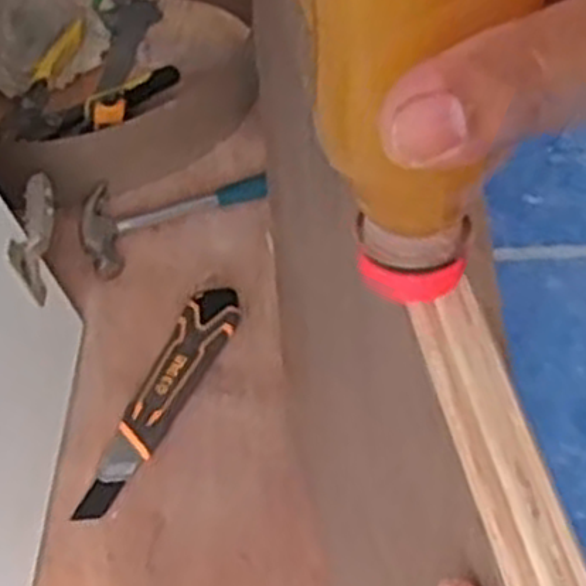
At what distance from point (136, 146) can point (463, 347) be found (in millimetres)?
714

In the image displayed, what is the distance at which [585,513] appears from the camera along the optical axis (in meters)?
1.46

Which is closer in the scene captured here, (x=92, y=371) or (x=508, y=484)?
(x=508, y=484)

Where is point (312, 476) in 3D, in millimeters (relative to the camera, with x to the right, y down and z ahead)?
(14, 136, 778)

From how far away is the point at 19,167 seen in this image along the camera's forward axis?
0.90m

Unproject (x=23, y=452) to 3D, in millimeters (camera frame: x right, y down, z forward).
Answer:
(-202, 119, 773)

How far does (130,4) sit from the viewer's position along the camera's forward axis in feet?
3.94

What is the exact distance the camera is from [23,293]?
78.7 centimetres

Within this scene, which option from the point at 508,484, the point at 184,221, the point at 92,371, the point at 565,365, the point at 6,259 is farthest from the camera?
the point at 565,365

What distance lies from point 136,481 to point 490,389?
54.6cm

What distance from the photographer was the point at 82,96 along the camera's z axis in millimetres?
1068

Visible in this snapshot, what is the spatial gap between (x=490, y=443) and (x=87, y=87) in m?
0.90

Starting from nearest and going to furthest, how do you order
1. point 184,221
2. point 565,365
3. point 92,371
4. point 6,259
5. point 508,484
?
point 508,484 → point 6,259 → point 92,371 → point 184,221 → point 565,365

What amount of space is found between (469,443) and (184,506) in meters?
0.54

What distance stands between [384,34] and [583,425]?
1384 mm

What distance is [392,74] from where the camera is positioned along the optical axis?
9.29 inches

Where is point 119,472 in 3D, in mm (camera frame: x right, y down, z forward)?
(-131, 136, 784)

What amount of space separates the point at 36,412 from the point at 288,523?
209 mm

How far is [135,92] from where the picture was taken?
3.380 ft

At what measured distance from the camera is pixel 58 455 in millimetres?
796

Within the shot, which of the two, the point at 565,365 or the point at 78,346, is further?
the point at 565,365

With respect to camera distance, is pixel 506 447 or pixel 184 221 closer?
pixel 506 447

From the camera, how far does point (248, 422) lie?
0.82m
